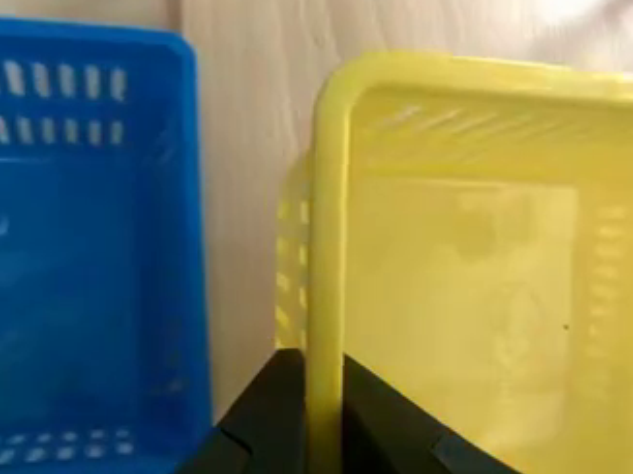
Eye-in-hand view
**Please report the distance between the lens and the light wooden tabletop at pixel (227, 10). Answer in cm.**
Roughly 22.8 cm.

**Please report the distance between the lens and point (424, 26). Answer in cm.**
Roughly 25.2 cm.

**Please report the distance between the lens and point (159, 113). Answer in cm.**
Roughly 17.8 cm.

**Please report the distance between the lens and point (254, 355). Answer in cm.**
Roughly 19.8 cm.

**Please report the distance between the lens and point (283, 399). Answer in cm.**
Roughly 8.4 cm.

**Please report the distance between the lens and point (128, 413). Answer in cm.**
Roughly 18.2 cm.

